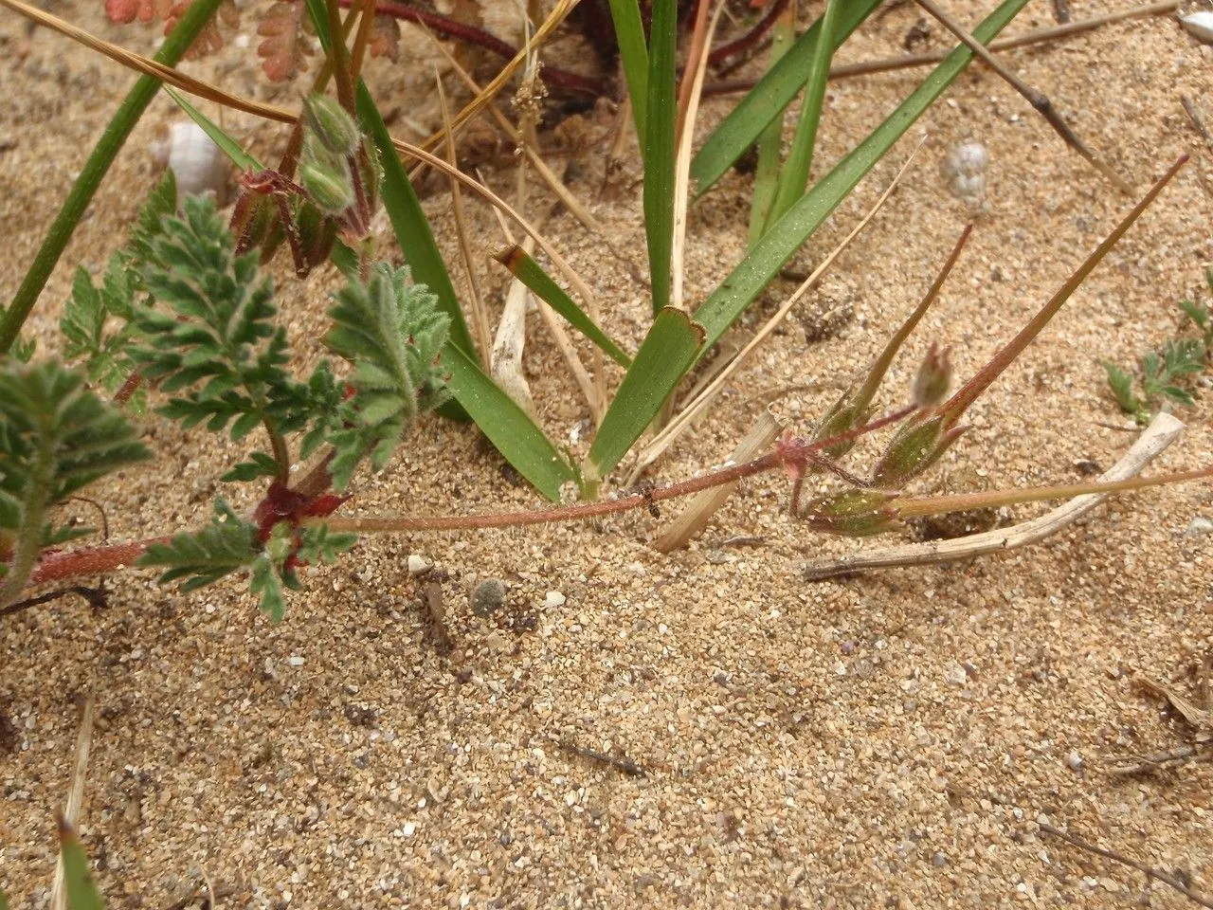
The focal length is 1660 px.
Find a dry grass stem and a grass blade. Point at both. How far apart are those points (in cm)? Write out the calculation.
Dry grass stem: at (1016, 534), depth ~ 18.7 cm
Grass blade: at (644, 389), depth ~ 18.7 cm
Offset across the image ~ 4.5 cm
Depth offset = 18.7 - 18.7 = 0.0 cm
Total distance = sqrt(offset across the image**2 + depth offset**2) = sqrt(4.5**2 + 0.0**2) = 4.5 cm
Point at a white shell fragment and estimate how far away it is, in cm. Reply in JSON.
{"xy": [194, 161], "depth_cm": 22.9}
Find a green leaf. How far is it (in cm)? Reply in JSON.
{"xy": [411, 222], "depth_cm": 19.1}
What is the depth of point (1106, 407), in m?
0.203
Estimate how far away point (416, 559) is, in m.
0.185
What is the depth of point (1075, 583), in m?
0.188
